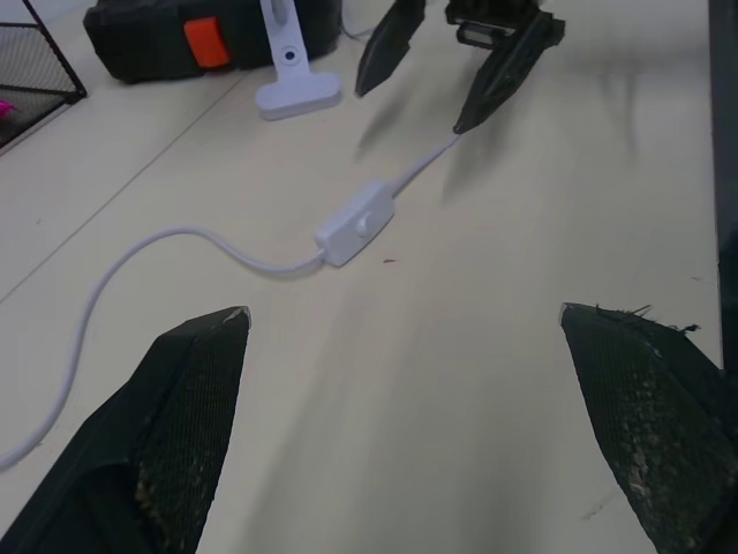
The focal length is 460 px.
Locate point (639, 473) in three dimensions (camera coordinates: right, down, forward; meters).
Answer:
(0.045, 0.032, 0.074)

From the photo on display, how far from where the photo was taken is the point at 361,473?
0.189 meters

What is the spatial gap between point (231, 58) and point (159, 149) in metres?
0.119

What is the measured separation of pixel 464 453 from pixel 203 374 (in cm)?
13.9

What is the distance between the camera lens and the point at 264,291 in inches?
10.32

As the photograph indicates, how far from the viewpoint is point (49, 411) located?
0.238 m

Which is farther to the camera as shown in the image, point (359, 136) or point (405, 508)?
point (359, 136)

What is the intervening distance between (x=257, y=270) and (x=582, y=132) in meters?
0.235

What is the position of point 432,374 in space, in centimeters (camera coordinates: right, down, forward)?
(3.0, 4.4, 21.2)

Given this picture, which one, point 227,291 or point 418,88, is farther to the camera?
point 418,88

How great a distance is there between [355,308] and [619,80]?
10.74 inches

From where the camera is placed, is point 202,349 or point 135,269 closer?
point 202,349

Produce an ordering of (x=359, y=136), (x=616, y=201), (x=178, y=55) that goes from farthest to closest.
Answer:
(x=178, y=55), (x=359, y=136), (x=616, y=201)

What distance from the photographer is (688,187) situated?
260mm

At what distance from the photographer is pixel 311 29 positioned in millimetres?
411

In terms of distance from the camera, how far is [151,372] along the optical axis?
0.070 meters

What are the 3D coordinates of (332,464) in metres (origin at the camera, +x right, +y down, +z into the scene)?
(-0.015, 0.079, 0.193)

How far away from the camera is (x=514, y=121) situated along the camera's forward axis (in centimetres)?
32.4

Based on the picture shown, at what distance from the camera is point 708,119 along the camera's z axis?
294 mm

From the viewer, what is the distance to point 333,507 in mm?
182

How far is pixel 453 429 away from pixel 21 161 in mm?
476

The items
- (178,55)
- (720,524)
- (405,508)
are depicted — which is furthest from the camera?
(178,55)

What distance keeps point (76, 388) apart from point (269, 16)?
317 millimetres
